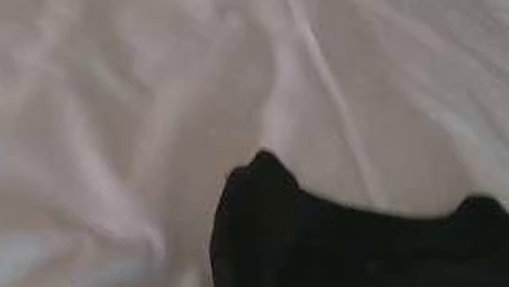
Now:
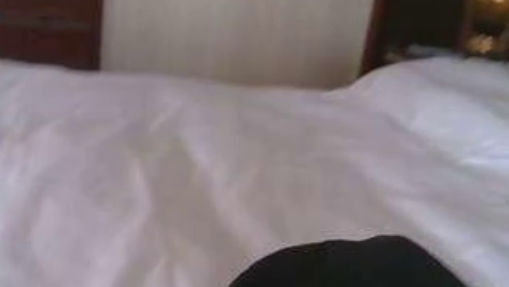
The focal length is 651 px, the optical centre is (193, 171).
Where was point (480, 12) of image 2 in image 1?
out of view
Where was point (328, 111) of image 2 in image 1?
out of view
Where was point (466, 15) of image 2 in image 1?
out of view
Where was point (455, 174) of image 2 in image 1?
out of view
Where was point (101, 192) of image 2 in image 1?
out of view
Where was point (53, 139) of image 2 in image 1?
out of view
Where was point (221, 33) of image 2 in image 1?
out of view
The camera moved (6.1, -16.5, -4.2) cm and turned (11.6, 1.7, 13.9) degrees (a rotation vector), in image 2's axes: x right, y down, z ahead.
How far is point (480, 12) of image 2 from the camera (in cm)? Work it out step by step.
Match in image 1: out of view, so can't triangulate
Depth by eye ~ 234.4 cm
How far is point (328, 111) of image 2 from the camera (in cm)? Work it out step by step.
Match in image 1: out of view, so can't triangulate
Depth by eye ~ 141.8 cm
